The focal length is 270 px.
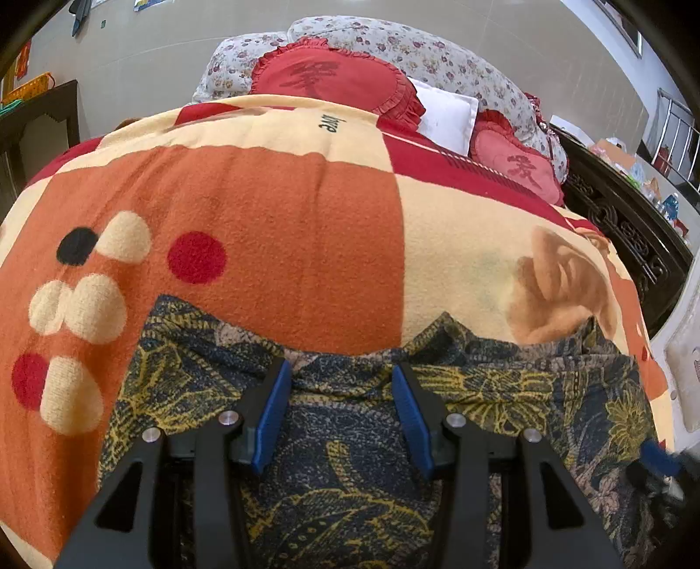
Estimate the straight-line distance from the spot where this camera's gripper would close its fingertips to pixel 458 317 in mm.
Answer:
68

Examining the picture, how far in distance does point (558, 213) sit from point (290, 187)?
14.36 inches

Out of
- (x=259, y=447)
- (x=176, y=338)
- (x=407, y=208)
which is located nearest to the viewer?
(x=259, y=447)

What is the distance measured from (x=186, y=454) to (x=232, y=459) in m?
0.016

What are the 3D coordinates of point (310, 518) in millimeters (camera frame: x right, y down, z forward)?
(-10, 74, 68)

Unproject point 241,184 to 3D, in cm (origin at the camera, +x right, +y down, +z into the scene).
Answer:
(-5.6, -6.6, 13.8)

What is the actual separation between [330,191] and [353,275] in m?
0.055

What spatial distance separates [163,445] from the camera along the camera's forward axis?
5.9 cm

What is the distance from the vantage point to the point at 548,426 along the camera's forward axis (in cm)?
10.0

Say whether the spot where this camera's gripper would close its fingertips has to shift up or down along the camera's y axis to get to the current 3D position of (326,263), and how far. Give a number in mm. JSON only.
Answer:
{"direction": "up", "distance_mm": 52}

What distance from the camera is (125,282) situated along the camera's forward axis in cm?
9.7

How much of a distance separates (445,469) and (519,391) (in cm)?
8.0

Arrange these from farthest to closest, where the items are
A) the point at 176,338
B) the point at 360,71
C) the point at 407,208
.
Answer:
the point at 360,71, the point at 407,208, the point at 176,338

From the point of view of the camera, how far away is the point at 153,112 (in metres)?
0.751

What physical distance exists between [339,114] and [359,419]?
32.4 cm

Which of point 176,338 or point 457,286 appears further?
point 457,286

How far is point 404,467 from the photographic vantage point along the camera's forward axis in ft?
0.273

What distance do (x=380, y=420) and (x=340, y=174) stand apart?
0.142 meters

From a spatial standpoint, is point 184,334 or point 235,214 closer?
point 184,334

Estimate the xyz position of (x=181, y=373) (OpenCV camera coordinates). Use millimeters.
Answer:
(-64, 30, 93)

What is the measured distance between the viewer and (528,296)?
14.6 cm

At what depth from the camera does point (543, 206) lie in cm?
25.1

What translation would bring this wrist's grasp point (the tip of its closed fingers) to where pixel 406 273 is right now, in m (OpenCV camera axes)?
(0.035, -0.048, 0.004)

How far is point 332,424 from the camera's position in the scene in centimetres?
9.5

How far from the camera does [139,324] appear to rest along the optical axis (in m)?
0.095

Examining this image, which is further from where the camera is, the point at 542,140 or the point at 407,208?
the point at 542,140

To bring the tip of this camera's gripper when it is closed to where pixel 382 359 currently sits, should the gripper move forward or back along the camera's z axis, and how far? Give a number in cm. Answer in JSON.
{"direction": "back", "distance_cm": 2.0}
